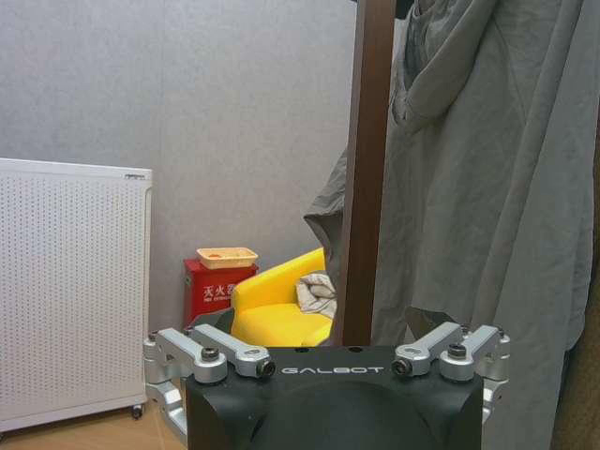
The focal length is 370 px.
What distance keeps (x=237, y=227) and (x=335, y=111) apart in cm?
95.6

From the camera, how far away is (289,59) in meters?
2.13

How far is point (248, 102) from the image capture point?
6.736 ft

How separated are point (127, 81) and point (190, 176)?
0.53m

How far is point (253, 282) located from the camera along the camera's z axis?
1911mm

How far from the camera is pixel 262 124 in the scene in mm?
2108

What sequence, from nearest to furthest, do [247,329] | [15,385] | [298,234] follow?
[15,385] < [247,329] < [298,234]

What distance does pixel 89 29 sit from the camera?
5.400 ft

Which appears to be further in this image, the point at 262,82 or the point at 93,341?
the point at 262,82

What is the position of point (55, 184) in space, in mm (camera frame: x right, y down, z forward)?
(-894, -169, 1334)

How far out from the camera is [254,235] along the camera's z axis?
85.80 inches

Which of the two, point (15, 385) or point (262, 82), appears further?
point (262, 82)

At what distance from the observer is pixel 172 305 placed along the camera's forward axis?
2.00 m

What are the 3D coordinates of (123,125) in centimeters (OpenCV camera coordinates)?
(-85.7, -50.6, 176.5)

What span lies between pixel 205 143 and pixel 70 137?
61.8 centimetres

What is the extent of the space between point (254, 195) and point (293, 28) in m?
0.98

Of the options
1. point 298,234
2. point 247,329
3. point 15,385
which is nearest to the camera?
point 15,385

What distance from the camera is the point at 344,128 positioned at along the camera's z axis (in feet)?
7.72

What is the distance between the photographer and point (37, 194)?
131.2cm

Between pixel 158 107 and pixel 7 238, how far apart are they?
0.90m

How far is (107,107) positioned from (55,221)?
658 mm

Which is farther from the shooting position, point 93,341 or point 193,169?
point 193,169

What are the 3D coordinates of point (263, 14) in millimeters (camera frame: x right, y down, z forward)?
(-210, -1186, 2018)
